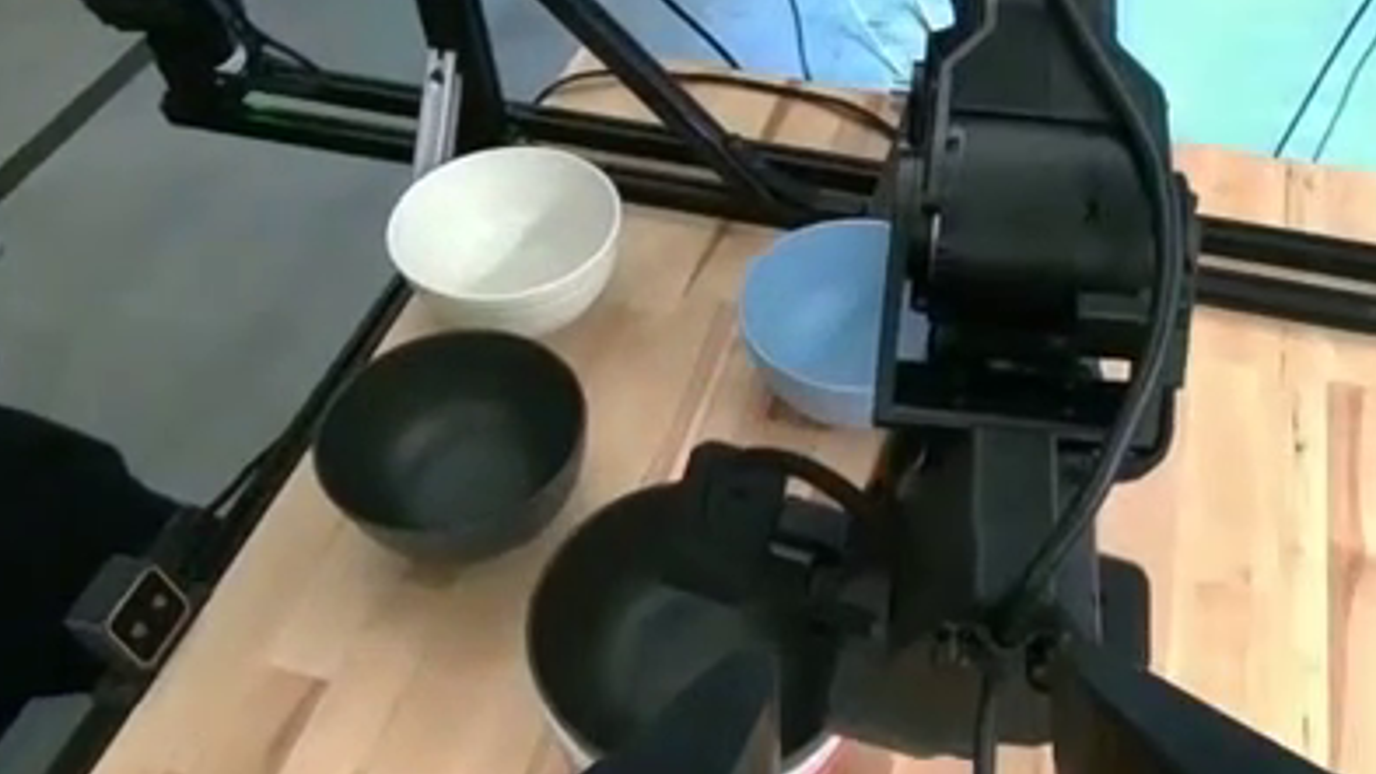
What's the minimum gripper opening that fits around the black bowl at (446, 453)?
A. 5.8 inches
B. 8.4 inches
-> A
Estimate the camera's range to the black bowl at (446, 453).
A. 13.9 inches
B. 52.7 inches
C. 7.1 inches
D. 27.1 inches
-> D
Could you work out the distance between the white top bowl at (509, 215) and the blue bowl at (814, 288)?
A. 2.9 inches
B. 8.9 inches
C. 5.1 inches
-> B
